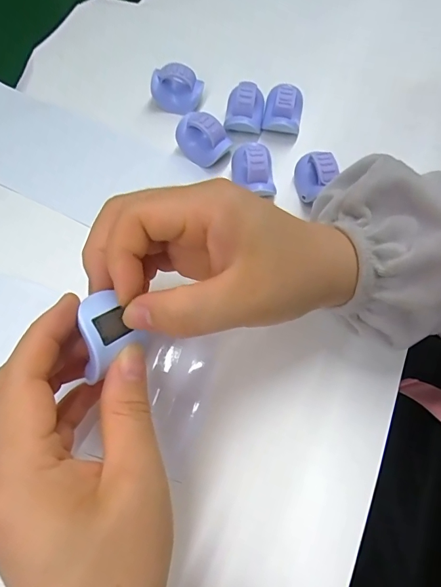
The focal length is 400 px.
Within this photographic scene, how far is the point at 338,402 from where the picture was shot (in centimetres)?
23.8

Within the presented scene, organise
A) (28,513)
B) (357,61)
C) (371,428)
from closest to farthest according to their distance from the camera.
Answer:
(28,513) → (371,428) → (357,61)

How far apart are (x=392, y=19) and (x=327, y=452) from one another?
1.05m

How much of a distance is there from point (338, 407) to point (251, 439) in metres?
0.05

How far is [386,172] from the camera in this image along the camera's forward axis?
20.8cm

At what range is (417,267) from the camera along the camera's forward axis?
187mm

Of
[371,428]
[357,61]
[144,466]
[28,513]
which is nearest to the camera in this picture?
[28,513]

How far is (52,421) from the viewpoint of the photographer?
0.15 m

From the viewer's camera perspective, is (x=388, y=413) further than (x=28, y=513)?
Yes

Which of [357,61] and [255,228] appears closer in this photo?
[255,228]

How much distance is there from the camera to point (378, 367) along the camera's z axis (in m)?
0.24

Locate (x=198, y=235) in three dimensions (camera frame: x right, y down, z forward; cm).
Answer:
(-1.0, -2.5, 17.7)

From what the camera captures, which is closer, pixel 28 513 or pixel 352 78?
pixel 28 513

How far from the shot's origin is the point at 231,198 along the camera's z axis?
0.564 ft

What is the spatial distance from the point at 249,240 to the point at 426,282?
0.289ft

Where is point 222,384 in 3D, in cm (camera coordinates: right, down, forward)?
(0.1, 5.4, 24.0)

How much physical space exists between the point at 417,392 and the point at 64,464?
1.002 feet

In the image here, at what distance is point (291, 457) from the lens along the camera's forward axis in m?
0.23

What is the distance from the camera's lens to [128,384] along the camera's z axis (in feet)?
0.56

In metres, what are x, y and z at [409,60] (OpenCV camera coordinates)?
(0.503, -0.622, 1.079)

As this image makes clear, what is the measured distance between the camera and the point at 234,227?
17.0 centimetres

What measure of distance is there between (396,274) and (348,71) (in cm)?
120.0

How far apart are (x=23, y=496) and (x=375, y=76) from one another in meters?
1.41
